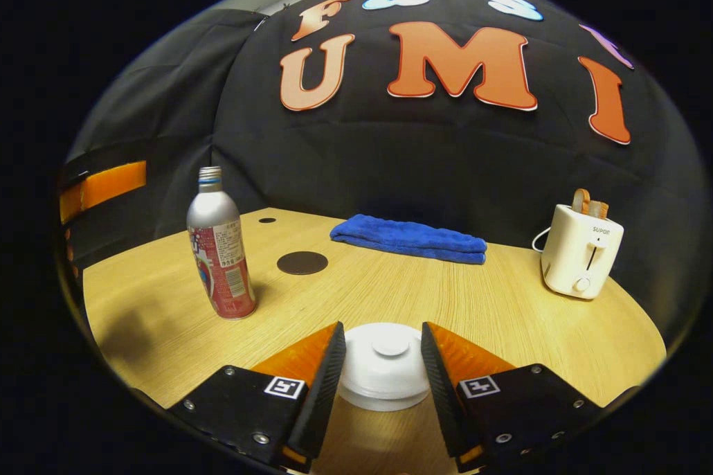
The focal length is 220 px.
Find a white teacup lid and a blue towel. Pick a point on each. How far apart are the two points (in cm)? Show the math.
White teacup lid: at (385, 365), depth ~ 12.0 cm
Blue towel: at (410, 238), depth ~ 52.4 cm
Offset in the image plane ~ 10.4 cm
Depth offset = 52.4 - 12.0 = 40.4 cm
Distance = sqrt(offset in the image plane**2 + depth offset**2) = sqrt(10.4**2 + 40.4**2) = 41.7 cm
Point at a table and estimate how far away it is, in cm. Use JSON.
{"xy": [510, 302], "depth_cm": 30.8}
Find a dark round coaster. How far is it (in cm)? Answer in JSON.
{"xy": [302, 263], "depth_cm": 42.0}
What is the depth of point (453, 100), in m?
0.442
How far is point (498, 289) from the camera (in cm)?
35.0
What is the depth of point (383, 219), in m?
0.681
